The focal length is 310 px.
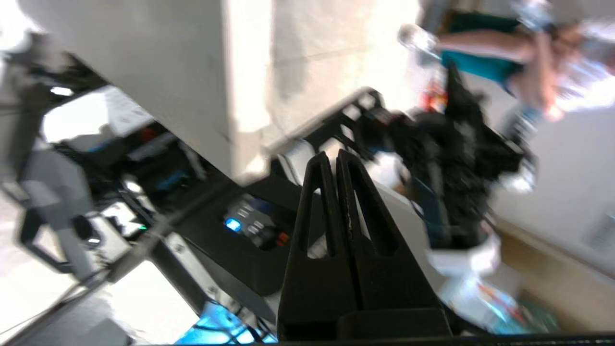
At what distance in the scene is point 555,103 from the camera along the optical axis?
1.557 meters

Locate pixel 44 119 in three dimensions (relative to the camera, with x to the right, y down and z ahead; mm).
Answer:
(-434, -95, 515)

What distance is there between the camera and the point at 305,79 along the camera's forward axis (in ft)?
4.152

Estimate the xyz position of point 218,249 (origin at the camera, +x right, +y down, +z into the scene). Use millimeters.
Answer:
(-106, 86, 373)

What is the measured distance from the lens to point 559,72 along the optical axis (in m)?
1.561

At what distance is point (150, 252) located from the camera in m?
0.427

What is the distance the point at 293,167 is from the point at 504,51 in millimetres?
1455

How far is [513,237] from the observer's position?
7.830 ft

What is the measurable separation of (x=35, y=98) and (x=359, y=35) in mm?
1178

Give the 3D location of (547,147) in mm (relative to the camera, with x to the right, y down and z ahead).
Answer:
(1579, -198, 2028)

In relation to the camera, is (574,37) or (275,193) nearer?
(275,193)

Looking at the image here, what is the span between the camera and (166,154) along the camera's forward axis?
2.454ft

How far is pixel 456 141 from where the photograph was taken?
0.480 meters

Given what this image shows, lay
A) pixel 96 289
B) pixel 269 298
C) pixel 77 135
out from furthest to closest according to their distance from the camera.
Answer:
pixel 77 135, pixel 96 289, pixel 269 298

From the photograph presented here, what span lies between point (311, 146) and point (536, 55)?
148.8 centimetres

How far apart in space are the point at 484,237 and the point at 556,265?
2250 mm

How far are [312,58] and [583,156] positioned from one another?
6.105ft

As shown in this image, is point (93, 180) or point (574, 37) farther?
point (574, 37)

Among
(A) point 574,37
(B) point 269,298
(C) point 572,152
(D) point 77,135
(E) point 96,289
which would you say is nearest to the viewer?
(B) point 269,298

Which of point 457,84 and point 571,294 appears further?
point 571,294

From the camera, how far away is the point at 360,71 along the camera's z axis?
147.4 centimetres

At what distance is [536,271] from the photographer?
2282 millimetres

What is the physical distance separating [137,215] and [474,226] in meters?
0.746
